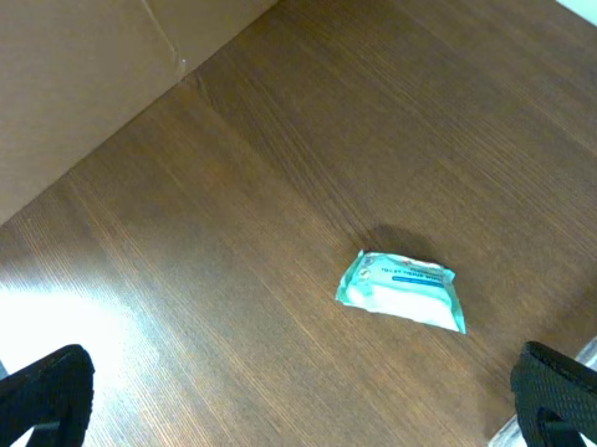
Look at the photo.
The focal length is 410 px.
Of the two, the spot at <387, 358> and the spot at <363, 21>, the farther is the spot at <363, 21>.
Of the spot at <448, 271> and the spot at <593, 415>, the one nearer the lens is the spot at <593, 415>.
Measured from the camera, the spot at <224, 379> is 43.1 cm away.
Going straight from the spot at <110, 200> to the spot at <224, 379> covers 26.4 cm.
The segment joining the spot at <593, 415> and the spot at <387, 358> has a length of 36.7 cm.
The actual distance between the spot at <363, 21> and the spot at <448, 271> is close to 35.2 cm.
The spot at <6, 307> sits 49.3 cm from the camera.
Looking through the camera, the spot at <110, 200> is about 51.6 cm away.
